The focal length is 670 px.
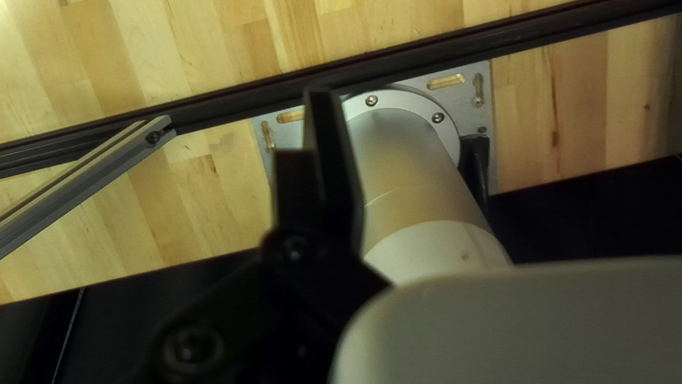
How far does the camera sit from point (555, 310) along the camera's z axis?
77mm

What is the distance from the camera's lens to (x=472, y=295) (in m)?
0.08

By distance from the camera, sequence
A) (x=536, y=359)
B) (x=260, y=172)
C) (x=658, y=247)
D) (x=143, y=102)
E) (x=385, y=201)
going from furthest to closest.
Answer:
1. (x=658, y=247)
2. (x=260, y=172)
3. (x=143, y=102)
4. (x=385, y=201)
5. (x=536, y=359)

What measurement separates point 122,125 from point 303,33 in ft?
0.50

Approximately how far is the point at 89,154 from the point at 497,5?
312 millimetres

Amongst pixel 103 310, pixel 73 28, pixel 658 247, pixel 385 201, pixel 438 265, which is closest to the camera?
pixel 438 265

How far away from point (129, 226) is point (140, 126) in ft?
0.38

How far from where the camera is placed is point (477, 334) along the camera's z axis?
0.243 ft

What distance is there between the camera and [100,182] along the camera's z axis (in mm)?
440

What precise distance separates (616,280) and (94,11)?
1.453 feet

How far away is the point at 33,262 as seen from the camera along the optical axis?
56.5 centimetres

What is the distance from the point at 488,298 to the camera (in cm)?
7.8

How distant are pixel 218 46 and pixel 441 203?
0.20 metres

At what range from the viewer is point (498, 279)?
0.08 meters

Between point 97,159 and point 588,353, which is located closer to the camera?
point 588,353

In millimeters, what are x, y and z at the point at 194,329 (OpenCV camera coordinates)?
(-20, 19, 94)

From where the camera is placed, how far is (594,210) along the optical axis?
2.253ft

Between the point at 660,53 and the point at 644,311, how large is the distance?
520 mm

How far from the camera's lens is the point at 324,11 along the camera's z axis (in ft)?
1.57

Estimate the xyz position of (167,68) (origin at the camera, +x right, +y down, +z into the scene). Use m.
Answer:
(-0.129, -0.091, 0.485)

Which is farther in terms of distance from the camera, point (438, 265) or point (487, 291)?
point (438, 265)

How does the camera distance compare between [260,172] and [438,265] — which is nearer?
[438,265]

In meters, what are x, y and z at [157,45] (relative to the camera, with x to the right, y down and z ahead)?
(-0.134, -0.107, 0.473)
